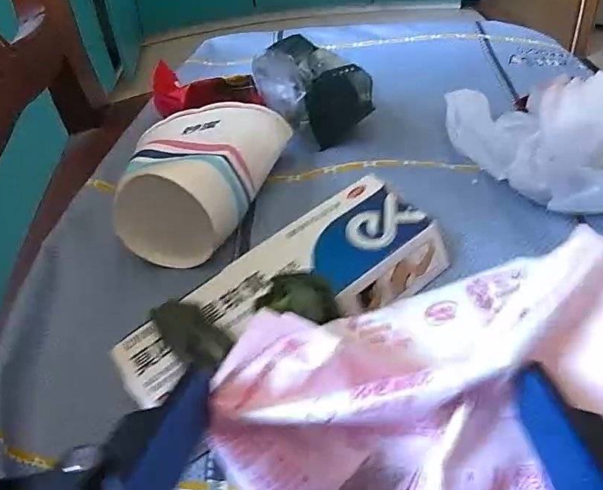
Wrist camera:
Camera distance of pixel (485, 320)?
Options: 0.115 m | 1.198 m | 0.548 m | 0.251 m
0.115 m
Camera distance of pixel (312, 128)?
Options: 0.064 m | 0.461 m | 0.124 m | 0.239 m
0.239 m
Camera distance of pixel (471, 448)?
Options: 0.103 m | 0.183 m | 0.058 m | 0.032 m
0.103 m
